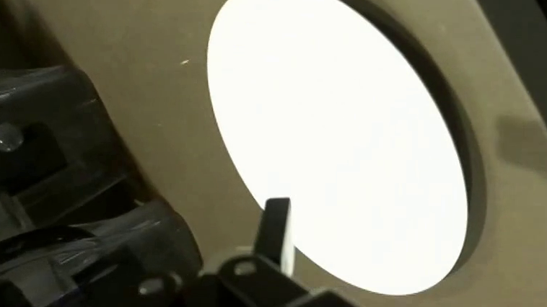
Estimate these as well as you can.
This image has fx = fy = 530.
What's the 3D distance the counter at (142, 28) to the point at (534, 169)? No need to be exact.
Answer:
~33 centimetres.
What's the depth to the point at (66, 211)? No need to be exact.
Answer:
~64 centimetres.
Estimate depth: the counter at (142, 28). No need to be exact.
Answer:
~45 centimetres.
